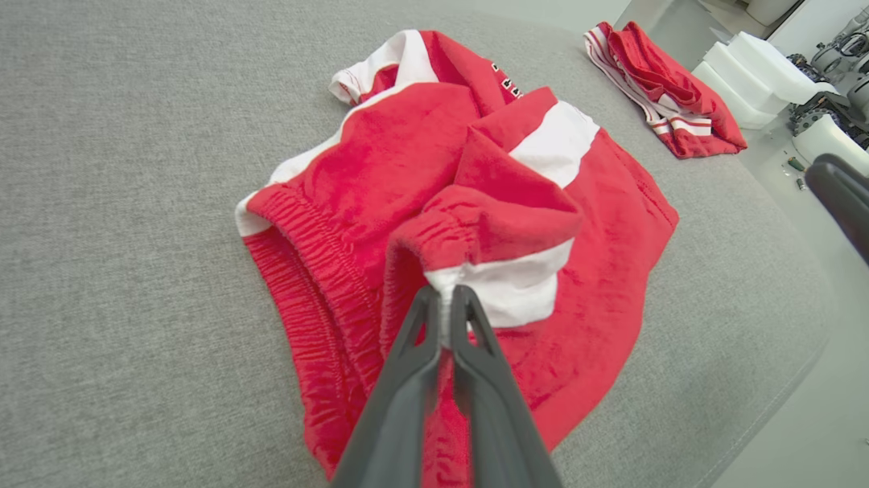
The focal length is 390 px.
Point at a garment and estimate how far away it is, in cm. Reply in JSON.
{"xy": [546, 231], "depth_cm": 12.5}
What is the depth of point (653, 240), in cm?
26.8
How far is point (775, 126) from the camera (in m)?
1.912
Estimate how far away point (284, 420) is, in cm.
14.3
